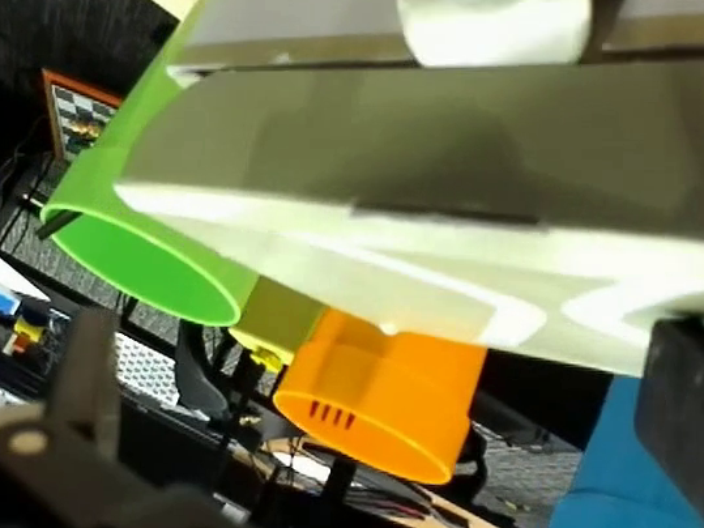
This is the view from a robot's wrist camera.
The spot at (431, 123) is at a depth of 0.161 meters.
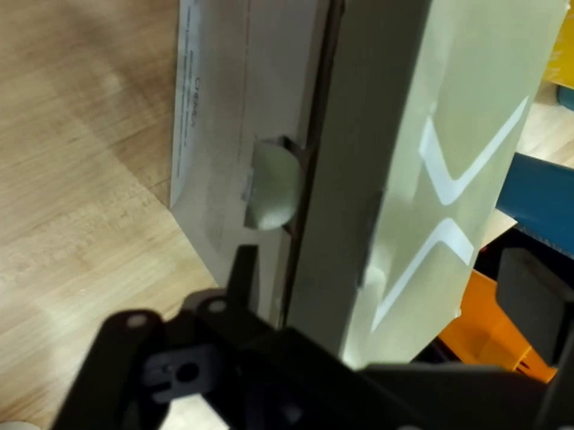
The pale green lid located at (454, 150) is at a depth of 0.142 meters.
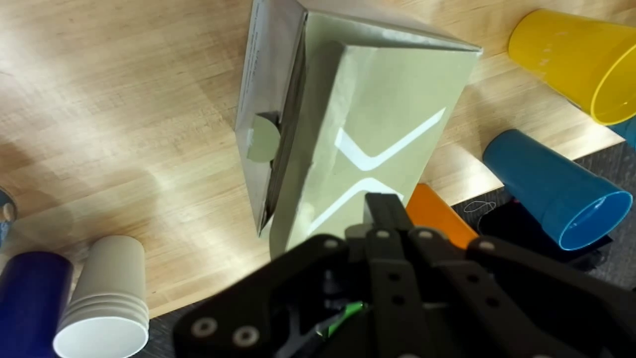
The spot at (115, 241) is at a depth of 0.407 meters.
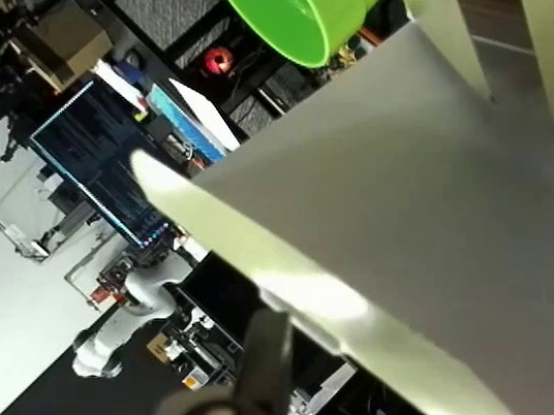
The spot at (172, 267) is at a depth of 2.920 meters.
